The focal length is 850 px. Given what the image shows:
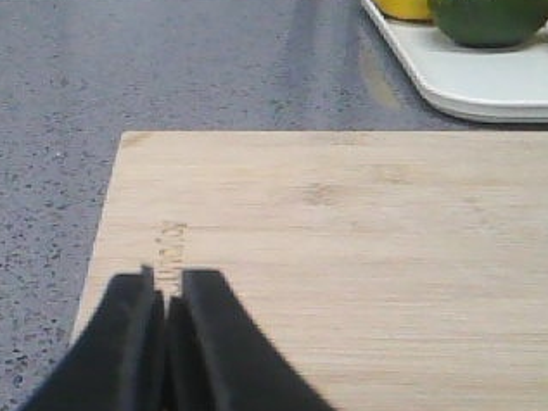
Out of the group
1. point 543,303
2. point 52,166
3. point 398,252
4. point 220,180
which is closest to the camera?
point 543,303

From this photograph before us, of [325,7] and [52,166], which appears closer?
[52,166]

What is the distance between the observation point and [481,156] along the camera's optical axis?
14.46 inches

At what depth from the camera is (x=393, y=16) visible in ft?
1.98

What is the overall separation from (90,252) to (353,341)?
4.38 inches

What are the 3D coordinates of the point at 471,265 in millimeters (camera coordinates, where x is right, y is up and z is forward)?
(63, -19, 290)

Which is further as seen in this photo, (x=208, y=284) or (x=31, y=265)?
(x=31, y=265)

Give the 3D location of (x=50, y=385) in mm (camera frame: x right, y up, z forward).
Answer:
(-23, -18, 87)

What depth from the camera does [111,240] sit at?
28.8cm

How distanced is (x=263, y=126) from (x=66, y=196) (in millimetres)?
121

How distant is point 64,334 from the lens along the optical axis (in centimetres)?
26.7

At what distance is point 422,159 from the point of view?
362 mm

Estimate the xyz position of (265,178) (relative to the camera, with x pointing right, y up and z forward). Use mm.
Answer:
(-3, 11, 338)

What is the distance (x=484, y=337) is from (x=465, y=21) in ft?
1.02

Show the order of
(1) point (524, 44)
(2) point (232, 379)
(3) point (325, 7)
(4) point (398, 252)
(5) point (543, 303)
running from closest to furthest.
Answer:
(2) point (232, 379)
(5) point (543, 303)
(4) point (398, 252)
(1) point (524, 44)
(3) point (325, 7)

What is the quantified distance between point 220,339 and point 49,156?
0.31 meters

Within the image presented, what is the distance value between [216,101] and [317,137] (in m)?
0.10

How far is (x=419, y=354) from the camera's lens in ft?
0.80

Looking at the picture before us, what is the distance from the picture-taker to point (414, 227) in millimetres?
310

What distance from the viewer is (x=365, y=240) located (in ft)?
0.98

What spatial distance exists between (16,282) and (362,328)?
12.1 cm

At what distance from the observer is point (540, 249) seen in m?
0.30

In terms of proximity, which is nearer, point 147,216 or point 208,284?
point 208,284
